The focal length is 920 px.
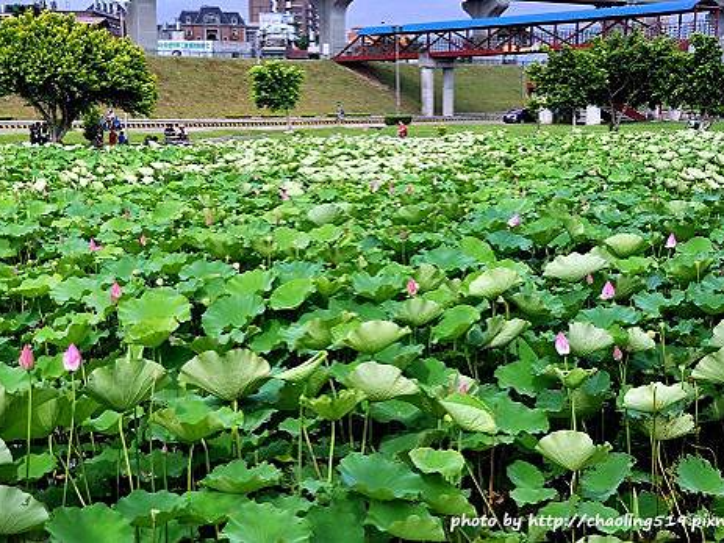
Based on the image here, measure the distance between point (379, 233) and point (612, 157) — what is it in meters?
5.62

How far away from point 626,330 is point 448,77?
46.2 metres

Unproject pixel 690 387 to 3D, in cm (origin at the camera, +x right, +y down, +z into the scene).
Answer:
(76, 27, 213)

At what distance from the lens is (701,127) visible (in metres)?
23.2

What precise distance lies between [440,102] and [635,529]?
50764 mm

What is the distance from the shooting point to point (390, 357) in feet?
6.90

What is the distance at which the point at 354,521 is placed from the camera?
146 centimetres

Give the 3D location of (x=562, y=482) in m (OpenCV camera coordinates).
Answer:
(0.44, 0.47, 2.03)

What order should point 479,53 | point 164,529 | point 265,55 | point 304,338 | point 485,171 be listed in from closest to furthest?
1. point 164,529
2. point 304,338
3. point 485,171
4. point 479,53
5. point 265,55

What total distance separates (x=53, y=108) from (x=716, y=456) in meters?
20.1

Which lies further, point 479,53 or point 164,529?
point 479,53

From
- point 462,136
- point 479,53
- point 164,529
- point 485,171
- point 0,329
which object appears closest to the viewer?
point 164,529

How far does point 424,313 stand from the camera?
2219 mm

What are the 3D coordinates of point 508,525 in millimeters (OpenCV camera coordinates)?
(285, 490, 1780)

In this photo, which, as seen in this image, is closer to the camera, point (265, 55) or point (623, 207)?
point (623, 207)

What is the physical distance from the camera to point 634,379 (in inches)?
92.4

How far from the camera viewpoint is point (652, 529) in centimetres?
180

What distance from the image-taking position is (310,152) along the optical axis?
31.3ft

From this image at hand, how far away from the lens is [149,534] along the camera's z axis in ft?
4.90

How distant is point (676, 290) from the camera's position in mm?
2802

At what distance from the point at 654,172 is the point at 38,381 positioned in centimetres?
564

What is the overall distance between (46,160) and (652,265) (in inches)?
282

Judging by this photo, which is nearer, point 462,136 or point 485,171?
point 485,171
